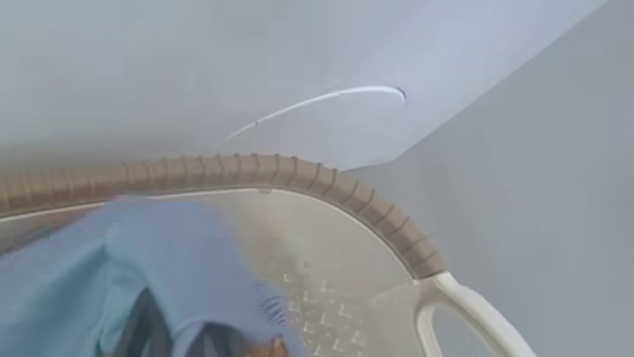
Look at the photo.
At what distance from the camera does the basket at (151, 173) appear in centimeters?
About 16.8 centimeters.
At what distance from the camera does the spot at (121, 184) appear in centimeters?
About 16.4 centimeters.
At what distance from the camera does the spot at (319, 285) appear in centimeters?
About 23.2 centimeters.
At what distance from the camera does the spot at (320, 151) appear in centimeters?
About 25.4 centimeters.
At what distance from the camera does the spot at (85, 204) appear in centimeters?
About 16.0 centimeters.
